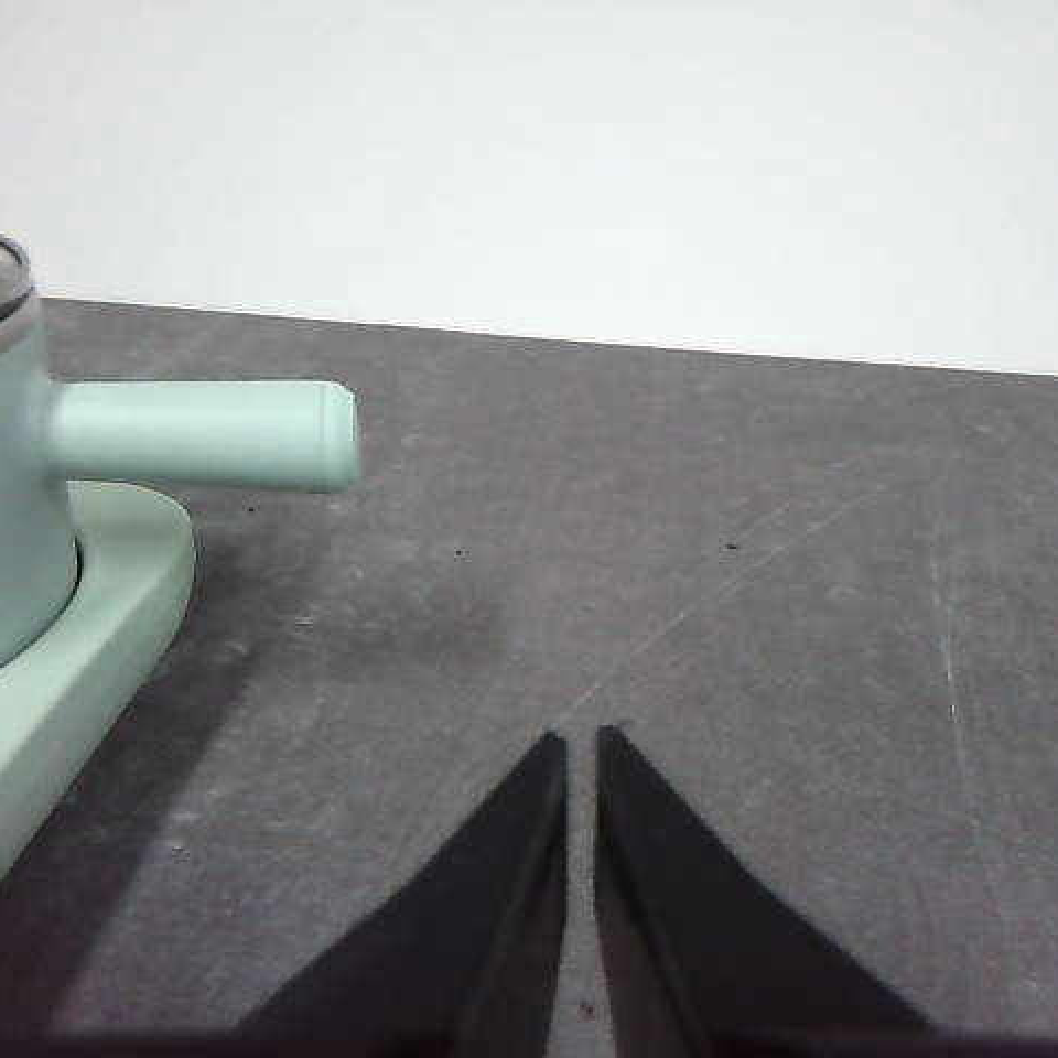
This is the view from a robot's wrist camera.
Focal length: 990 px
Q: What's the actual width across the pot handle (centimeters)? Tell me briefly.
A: The breadth of the pot handle is about 2.8 cm.
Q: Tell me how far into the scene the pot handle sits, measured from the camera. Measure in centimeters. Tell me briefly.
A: The estimated depth of the pot handle from the camera is 26.5 cm.
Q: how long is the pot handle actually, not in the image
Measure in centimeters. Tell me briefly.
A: The longest visible dimension of the pot handle is 7.8 cm.
